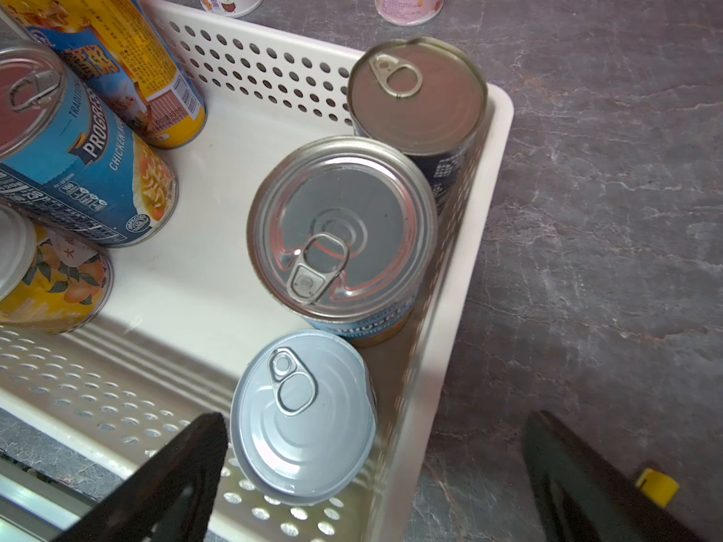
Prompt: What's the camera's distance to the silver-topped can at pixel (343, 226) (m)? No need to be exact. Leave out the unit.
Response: 0.15

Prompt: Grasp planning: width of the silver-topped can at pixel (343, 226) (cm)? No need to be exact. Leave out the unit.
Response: 9

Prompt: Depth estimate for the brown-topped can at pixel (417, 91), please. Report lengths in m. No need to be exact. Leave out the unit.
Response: 0.17

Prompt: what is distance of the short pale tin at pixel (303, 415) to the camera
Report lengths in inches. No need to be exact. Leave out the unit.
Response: 6

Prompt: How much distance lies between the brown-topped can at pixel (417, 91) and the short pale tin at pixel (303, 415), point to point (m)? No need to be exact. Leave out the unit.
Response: 0.17

